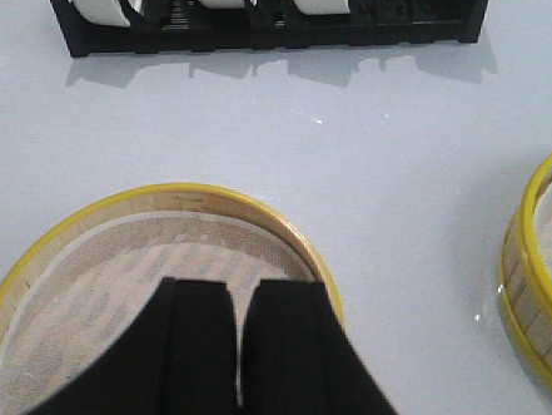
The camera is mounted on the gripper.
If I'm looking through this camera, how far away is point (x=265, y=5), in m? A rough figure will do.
0.60 m
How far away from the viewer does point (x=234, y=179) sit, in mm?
509 mm
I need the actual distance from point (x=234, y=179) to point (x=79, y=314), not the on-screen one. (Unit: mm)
168 mm
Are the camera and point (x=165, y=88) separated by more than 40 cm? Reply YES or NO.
YES
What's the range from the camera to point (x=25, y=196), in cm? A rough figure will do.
51 cm
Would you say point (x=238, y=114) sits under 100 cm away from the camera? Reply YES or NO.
YES
